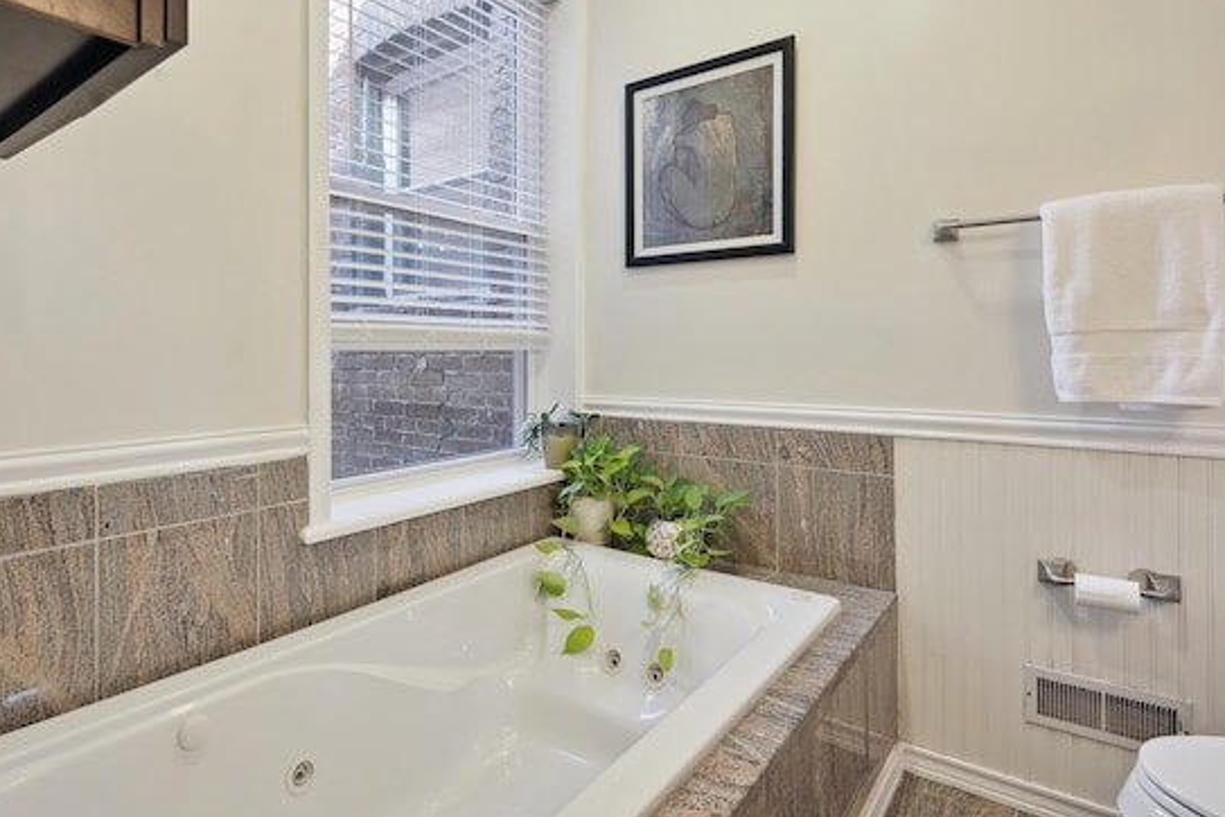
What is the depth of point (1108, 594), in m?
1.421
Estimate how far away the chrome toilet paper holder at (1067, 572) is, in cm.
142.5
